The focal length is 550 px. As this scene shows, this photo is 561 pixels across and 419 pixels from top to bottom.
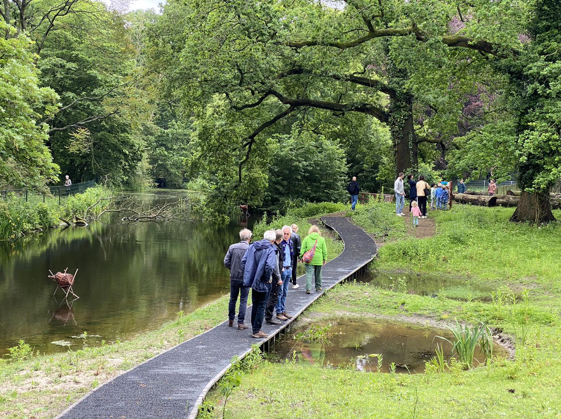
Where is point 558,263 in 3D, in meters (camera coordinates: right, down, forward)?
(7.87, 1.54, 15.55)

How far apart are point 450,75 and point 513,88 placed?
115 inches

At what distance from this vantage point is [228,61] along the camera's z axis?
20469 mm

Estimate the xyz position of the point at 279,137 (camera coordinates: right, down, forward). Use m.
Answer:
(-0.09, -4.85, 37.09)

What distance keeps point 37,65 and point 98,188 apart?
9.50m

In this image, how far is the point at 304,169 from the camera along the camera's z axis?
35375mm

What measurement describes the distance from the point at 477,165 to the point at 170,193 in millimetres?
44960

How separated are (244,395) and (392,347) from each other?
379 cm

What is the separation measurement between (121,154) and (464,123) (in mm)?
26563

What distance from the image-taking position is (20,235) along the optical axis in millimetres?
26438

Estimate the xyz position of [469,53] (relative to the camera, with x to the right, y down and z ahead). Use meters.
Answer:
(7.06, -5.83, 20.45)

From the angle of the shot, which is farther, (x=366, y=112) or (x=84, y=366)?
(x=366, y=112)

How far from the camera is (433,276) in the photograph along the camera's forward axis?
1675 cm

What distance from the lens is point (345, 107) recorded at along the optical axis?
25562mm

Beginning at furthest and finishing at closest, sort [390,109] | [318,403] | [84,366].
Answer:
[390,109] > [84,366] > [318,403]

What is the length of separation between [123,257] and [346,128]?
14279 mm

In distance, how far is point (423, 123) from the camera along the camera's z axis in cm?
3638

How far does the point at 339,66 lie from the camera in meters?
22.1

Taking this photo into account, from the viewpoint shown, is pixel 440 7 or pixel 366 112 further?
pixel 366 112

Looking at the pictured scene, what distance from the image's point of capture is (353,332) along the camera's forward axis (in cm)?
1066

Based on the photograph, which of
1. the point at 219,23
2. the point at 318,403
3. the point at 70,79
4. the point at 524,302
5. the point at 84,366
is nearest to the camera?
the point at 318,403

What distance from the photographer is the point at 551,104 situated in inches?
688

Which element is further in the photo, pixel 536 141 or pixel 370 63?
pixel 370 63
